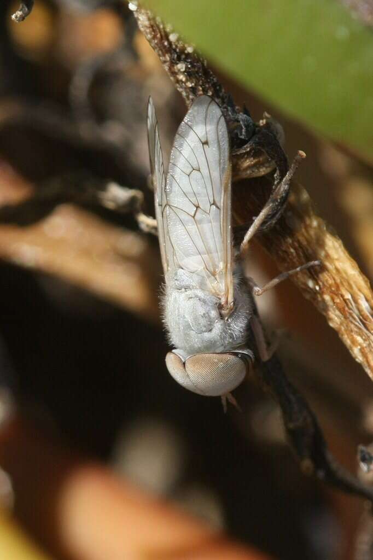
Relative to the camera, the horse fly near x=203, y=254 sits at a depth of 4.9cm.
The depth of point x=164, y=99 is 6.2cm.
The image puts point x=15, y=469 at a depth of 6.5cm.
